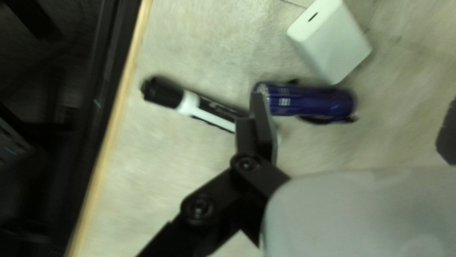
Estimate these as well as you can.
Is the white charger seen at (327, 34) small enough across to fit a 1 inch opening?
No
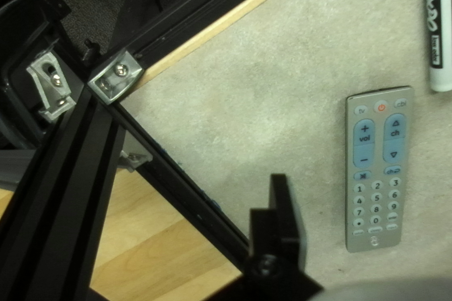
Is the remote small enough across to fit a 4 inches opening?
Yes
